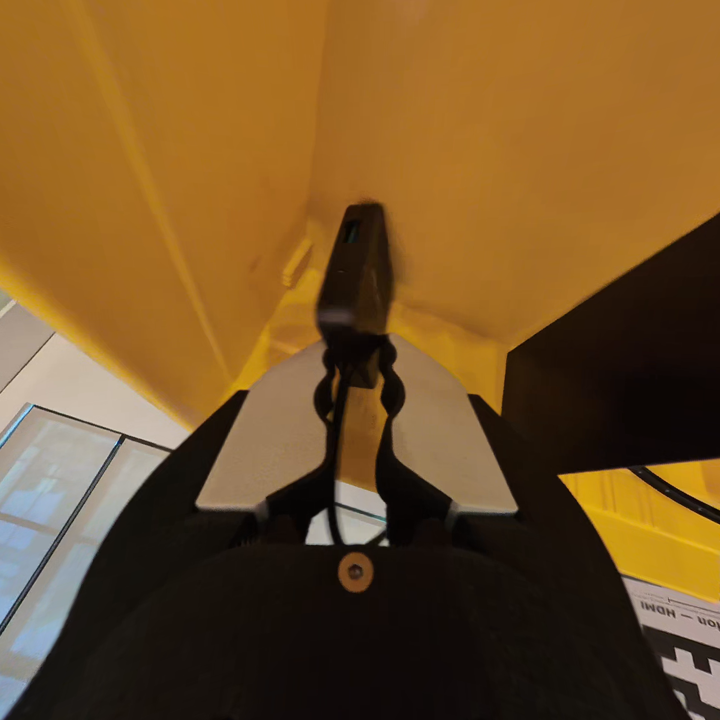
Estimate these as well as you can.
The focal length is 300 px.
**Question:** distance camera the point at x=69, y=593
**Answer:** 193.5 centimetres.

**Question:** If I'm looking through this camera, how far away is the point at x=70, y=317?
**Answer:** 4.9 centimetres.

**Question:** what depth is the point at x=220, y=116 at
**Answer:** 6.2 centimetres.

**Question:** Find the depth of the point at x=716, y=107.
**Answer:** 7.7 centimetres.

**Question:** What depth does the camera see the point at x=321, y=326 at?
**Answer:** 10.5 centimetres.

**Question:** how far the point at x=675, y=314 from the point at x=321, y=326
**Answer:** 11.4 centimetres.

**Question:** what is distance of the point at x=675, y=314 to the camera
**Answer:** 9.5 centimetres.

**Question:** distance camera the point at x=640, y=251
**Answer:** 11.1 centimetres.

